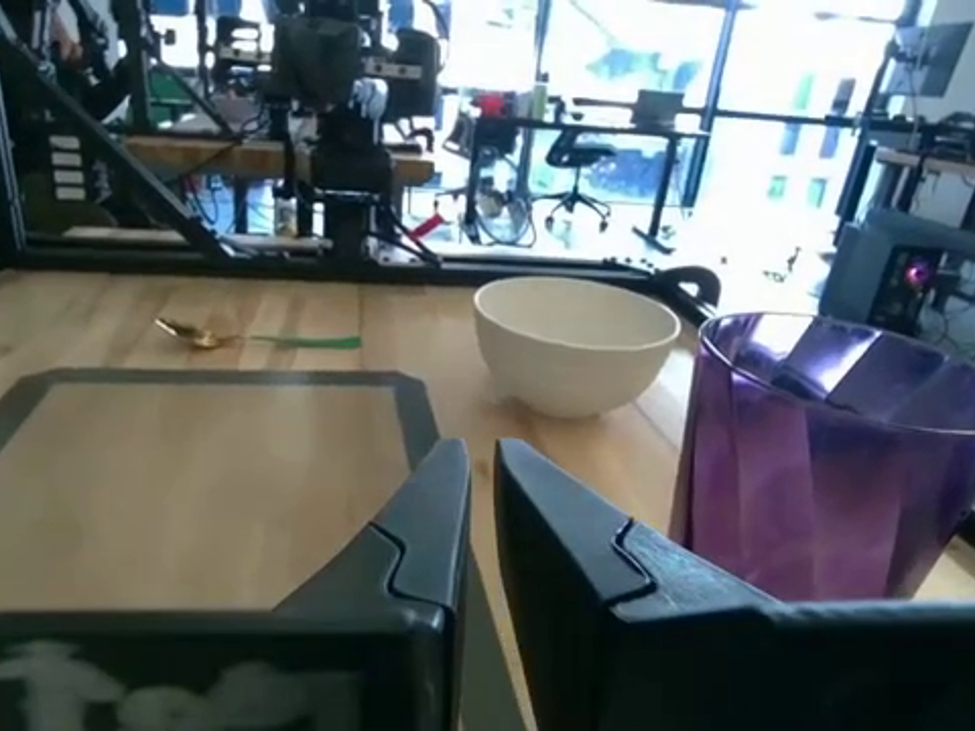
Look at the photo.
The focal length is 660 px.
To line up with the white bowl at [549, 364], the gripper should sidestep right.
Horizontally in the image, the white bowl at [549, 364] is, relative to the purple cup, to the left.
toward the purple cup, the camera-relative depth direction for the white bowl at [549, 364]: closer
